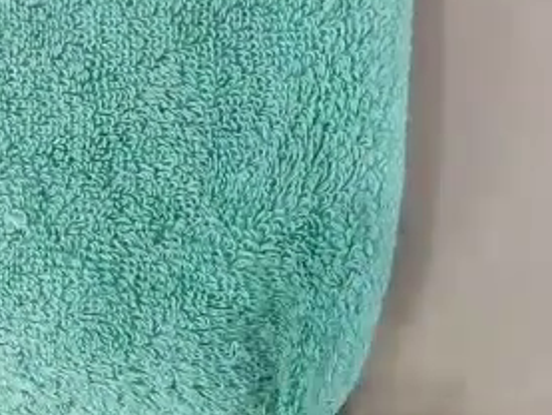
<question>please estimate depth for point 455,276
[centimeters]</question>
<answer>14.1 cm.</answer>
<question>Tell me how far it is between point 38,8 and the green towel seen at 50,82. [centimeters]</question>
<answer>1.5 cm.</answer>
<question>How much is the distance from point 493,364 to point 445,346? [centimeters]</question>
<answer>1.1 cm.</answer>
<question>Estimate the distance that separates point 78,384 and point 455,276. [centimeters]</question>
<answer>8.4 cm.</answer>
